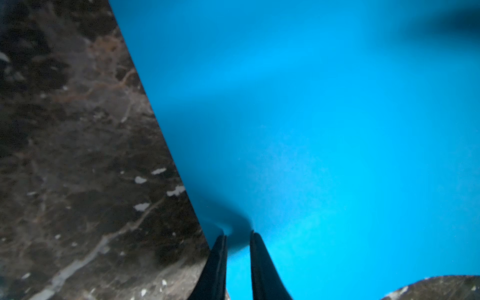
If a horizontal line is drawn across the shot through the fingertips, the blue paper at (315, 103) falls above it.
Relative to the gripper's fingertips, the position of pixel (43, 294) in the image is lower.
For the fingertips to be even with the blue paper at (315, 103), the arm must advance 1.8 cm.
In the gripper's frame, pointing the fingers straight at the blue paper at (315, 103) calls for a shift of 3.8 cm right and 6.9 cm up.
